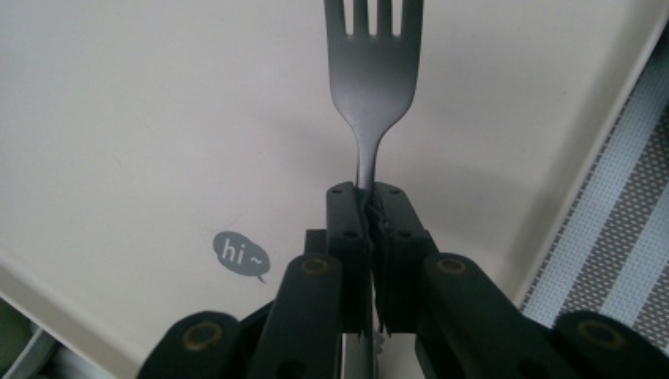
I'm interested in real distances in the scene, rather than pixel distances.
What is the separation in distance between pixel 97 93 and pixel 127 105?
0.02 meters

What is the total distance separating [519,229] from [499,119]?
45 millimetres

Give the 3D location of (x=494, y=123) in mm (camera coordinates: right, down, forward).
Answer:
(65, -26, 139)

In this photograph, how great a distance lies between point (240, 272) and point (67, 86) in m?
0.15

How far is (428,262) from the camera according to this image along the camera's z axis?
7.1 centimetres

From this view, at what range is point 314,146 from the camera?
6.24 inches

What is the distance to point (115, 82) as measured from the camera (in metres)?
0.19

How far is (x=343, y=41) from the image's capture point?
9.4 cm

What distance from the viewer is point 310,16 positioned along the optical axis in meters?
0.16

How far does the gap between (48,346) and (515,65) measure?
1.153 feet

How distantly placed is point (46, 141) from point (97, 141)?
0.04 meters

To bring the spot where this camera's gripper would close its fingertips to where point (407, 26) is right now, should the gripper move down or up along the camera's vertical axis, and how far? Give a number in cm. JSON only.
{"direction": "up", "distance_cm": 5.1}

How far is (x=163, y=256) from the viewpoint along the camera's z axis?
180 mm

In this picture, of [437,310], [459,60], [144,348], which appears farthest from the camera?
[144,348]

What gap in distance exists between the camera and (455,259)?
72 mm

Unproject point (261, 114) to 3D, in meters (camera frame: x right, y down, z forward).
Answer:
(-0.035, -0.036, 0.166)

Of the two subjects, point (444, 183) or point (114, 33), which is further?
point (114, 33)

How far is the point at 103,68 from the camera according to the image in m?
0.19

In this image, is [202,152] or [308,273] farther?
[202,152]

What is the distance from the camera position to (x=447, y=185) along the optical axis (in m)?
0.14

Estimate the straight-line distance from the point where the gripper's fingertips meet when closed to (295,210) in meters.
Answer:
0.06

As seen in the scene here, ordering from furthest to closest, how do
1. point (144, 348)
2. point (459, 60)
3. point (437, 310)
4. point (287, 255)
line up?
point (144, 348) > point (287, 255) > point (459, 60) > point (437, 310)

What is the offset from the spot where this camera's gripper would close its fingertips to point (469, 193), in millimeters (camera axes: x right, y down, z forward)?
(47, -5, 29)

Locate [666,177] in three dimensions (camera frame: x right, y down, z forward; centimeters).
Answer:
(12.2, -0.4, 12.5)

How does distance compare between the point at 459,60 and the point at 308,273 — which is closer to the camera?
the point at 308,273

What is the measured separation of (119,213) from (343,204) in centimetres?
15.6

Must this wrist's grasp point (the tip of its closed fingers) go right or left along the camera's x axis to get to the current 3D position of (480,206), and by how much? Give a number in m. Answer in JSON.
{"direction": "right", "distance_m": 0.051}
